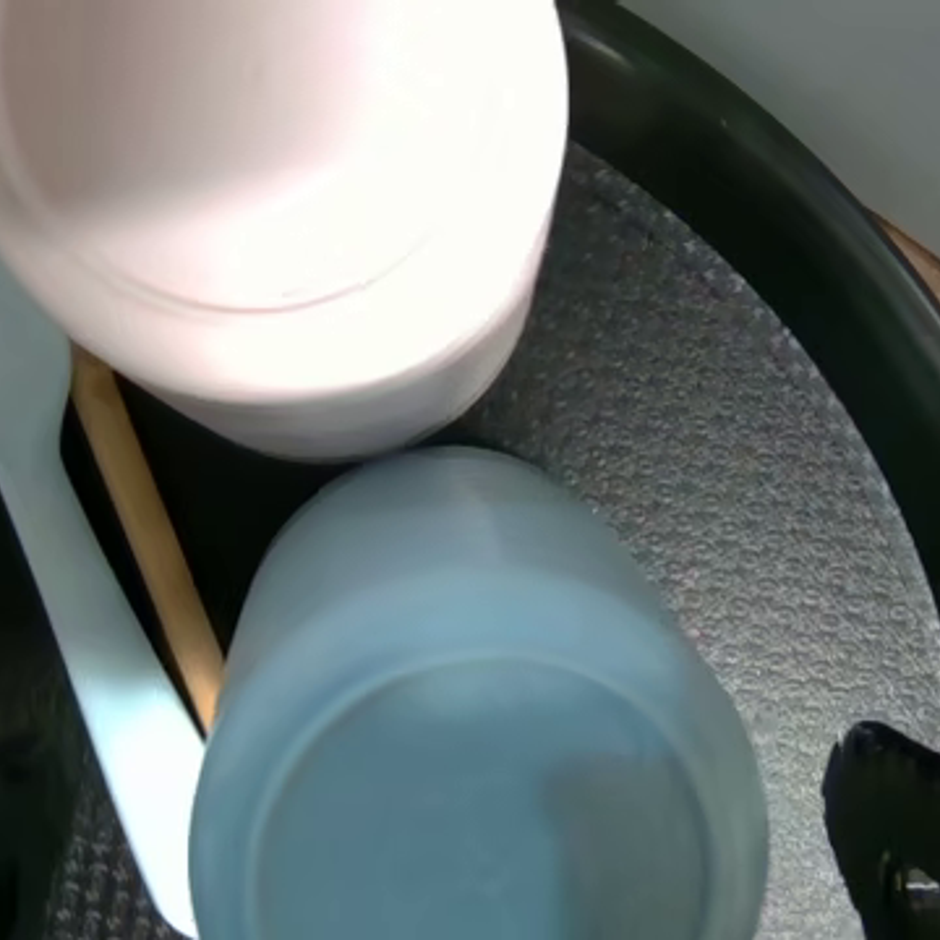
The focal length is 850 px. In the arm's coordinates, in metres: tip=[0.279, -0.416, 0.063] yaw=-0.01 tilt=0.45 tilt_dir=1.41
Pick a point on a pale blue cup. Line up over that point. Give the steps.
Pale blue cup: pixel (481, 782)
Spot straight below the gripper: (441, 771)
Offset right in the image ~ 0.002 m
Offset up in the image ~ 0.005 m
Image right, in the arm's axes = (cos(yaw), sin(yaw)) = (cos(-0.01), sin(-0.01)) = (1.000, -0.010)
Image up, in the arm's axes = (-sin(yaw), cos(yaw)) = (0.010, 1.000)
Move = offset right * image right + offset up * image up = 0.002 * (1.000, -0.010) + 0.005 * (0.010, 1.000) = (0.002, 0.005) m
Target = tip + move = (0.279, -0.416) + (0.002, 0.005) = (0.281, -0.411) m
Length of the move = sqrt(0.002**2 + 0.005**2) = 0.005 m
Lined up before the move (within 0.02 m)? 0.005 < 0.02, so yes
